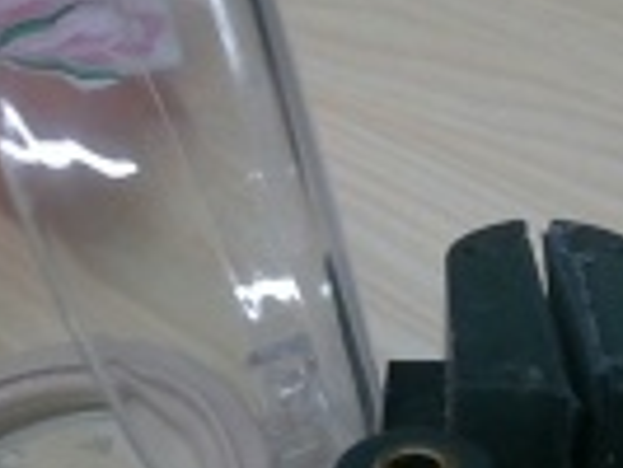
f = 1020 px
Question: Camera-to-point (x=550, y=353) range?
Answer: 8.2 centimetres.

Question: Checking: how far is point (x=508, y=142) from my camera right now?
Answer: 32.5 centimetres.

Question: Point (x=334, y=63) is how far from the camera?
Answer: 37.8 centimetres.

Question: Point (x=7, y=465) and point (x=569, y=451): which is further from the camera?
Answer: Point (x=7, y=465).

